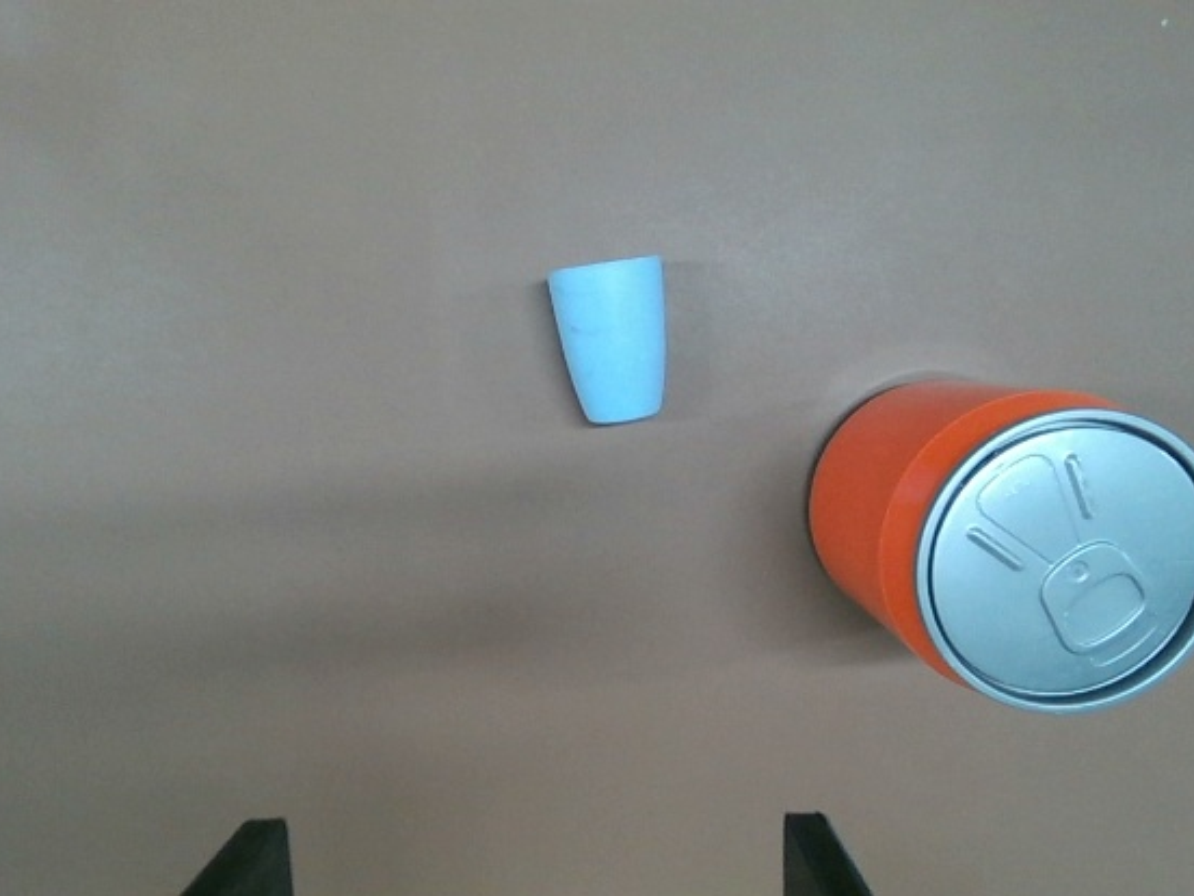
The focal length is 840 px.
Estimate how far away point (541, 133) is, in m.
0.586
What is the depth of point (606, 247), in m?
0.601
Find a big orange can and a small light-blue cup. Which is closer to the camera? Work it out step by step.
Big orange can: pixel (881, 507), depth ≈ 48.5 cm
Small light-blue cup: pixel (608, 338), depth ≈ 55.3 cm
Compare the depths: 48.5 < 55.3
Closer: big orange can
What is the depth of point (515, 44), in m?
0.574
